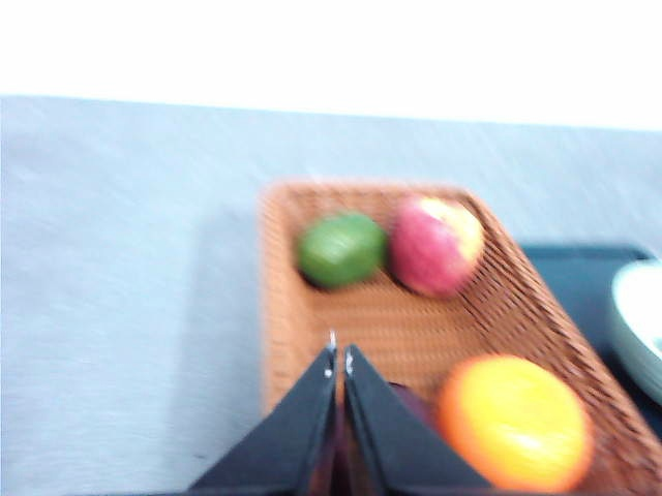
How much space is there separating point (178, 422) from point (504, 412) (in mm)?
191

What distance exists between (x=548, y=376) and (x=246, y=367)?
0.633 feet

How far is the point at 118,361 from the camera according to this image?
0.321 m

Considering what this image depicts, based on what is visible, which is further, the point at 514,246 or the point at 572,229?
the point at 572,229

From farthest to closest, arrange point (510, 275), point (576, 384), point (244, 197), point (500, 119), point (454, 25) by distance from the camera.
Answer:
point (500, 119)
point (454, 25)
point (244, 197)
point (510, 275)
point (576, 384)

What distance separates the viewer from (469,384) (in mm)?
259

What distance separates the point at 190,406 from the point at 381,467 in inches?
10.15

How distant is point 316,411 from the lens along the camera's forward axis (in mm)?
90

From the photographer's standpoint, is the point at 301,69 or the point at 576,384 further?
the point at 301,69

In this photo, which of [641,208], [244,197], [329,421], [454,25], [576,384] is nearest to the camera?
[329,421]

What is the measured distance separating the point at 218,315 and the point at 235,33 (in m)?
0.432

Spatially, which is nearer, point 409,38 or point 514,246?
point 514,246

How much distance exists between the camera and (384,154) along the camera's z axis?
61.7cm

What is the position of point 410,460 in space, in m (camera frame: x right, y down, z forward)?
(0.010, 0.034, 0.075)

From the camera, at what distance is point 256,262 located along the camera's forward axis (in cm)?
41.7

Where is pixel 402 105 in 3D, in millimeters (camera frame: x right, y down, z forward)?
(90, -218, 726)

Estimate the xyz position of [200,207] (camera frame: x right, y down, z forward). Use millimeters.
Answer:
(-146, -41, 476)

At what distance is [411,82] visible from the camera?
0.704 meters

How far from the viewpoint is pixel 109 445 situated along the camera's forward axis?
0.899ft

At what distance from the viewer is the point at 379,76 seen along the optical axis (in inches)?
27.27

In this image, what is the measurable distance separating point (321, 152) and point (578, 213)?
31.9 centimetres

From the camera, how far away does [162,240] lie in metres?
0.427

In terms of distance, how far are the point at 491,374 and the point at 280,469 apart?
0.212m
